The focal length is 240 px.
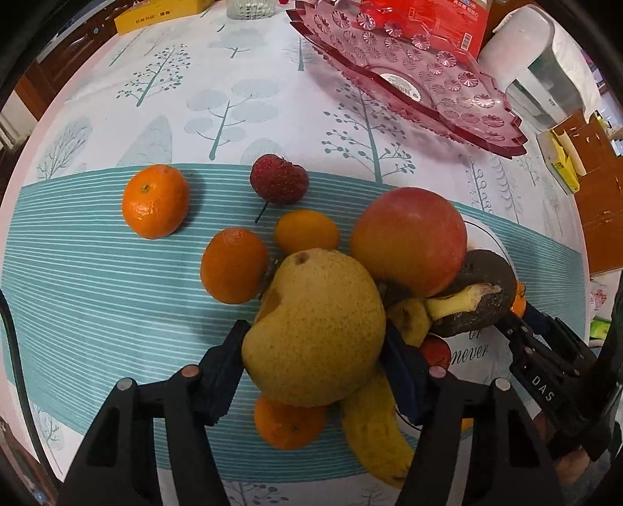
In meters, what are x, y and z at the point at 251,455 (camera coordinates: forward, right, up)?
(0.120, -0.040, -0.130)

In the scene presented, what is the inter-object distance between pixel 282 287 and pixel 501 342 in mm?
231

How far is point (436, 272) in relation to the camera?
10.7cm

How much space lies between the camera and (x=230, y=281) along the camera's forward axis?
10.9cm

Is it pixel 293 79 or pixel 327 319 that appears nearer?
pixel 327 319

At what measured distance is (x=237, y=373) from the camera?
0.087m

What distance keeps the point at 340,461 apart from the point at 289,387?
113 millimetres

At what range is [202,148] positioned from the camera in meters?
0.153

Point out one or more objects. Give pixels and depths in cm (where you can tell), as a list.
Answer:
- red berry [278, 178]: 12.8 cm
- dark avocado [486, 300]: 11.4 cm
- red apple [409, 241]: 10.4 cm
- yellow box [163, 15]
- yellow-brown pear [315, 327]: 8.1 cm
- pink glass dish [409, 74]

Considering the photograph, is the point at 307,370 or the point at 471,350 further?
the point at 471,350

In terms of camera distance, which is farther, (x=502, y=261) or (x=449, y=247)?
(x=502, y=261)

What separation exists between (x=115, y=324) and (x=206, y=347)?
0.071 m

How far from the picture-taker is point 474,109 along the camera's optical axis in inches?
7.68

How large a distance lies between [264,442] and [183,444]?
0.109 metres

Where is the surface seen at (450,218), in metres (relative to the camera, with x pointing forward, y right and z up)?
(0.106, 0.072, 0.023)

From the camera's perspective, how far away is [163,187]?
0.110 meters

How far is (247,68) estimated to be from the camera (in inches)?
6.96

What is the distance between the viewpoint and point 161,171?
112mm
